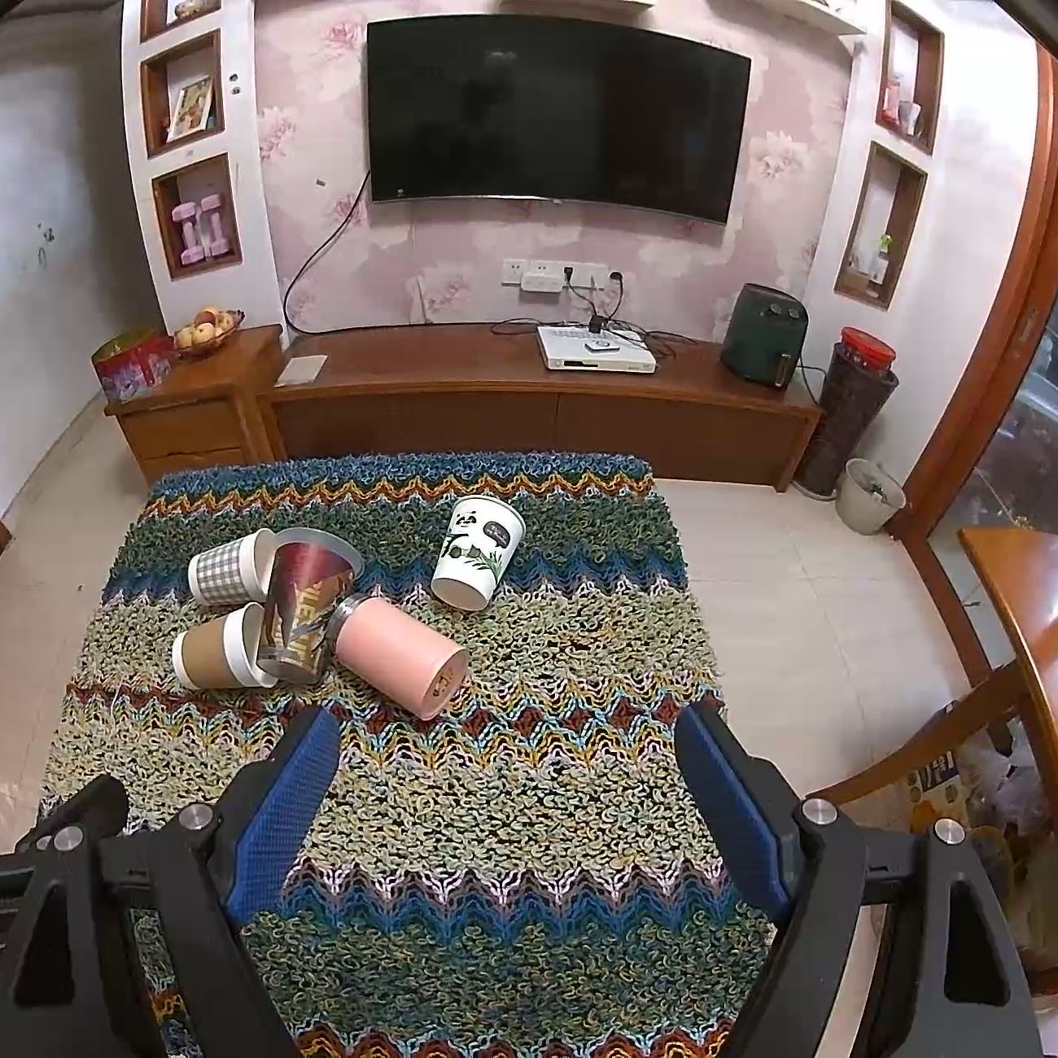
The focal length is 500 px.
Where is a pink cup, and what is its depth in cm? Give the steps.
Pixel: (395, 652)
Opposite edges: (334, 612), (455, 692)
Apparent size = sqrt((455 - 334)^2 + (692 - 612)^2) = 145 px
Actual size ≈ 11.5 cm
Distance from the camera = focal length * actual size / apparent size = 500 * 11.5 / 145 = 39.7 cm
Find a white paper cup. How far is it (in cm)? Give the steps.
Pixel: (485, 531)
Opposite edges: (448, 604), (500, 500)
Apparent size = sqrt((500 - 448)^2 + (604 - 500)^2) = 116 px
Actual size ≈ 10.3 cm
Distance from the camera = focal length * actual size / apparent size = 500 * 10.3 / 116 = 44.4 cm
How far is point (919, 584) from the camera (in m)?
1.37
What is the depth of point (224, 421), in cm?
118.1
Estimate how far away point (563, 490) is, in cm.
56.1
